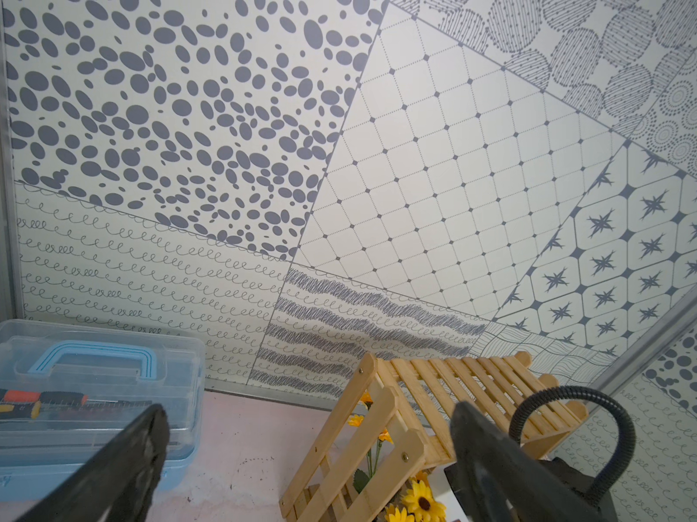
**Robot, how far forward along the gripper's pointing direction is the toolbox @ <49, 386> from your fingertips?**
about 18.2 centimetres

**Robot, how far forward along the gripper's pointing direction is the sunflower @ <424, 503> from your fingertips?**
about 10.0 centimetres

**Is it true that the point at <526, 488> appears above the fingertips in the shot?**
no

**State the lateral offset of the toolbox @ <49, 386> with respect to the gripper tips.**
left 31.0 centimetres

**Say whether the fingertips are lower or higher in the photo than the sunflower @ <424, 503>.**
higher

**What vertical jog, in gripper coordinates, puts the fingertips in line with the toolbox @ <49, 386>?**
down 20.2 centimetres

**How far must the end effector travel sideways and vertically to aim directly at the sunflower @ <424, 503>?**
right 12.0 centimetres, then down 26.7 centimetres

